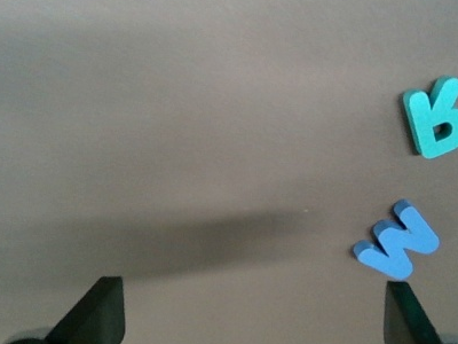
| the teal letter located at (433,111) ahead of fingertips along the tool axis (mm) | 42 |
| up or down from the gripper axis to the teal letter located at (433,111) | up |
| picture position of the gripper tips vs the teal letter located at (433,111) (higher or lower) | lower |
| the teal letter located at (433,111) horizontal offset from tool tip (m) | right 0.078 |
